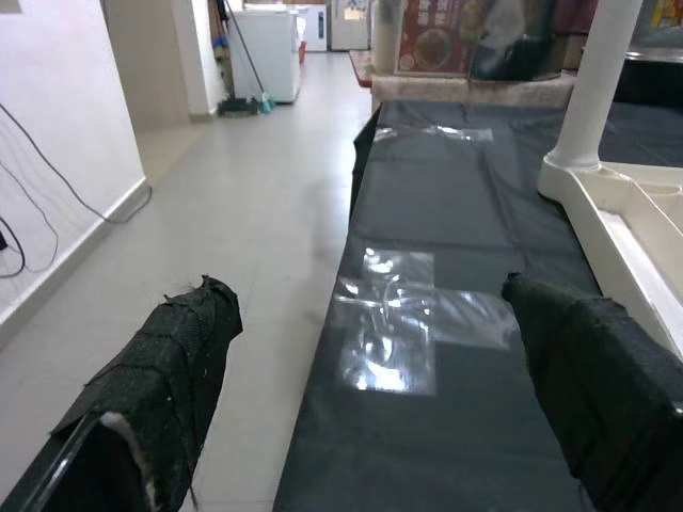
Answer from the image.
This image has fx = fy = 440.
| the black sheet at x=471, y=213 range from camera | 424 millimetres. |
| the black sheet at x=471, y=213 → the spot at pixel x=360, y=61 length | 981 millimetres. |
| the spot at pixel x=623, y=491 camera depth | 66 millimetres. |
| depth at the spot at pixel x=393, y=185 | 484 millimetres. |
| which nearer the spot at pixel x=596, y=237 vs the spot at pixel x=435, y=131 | The spot at pixel x=596, y=237. |
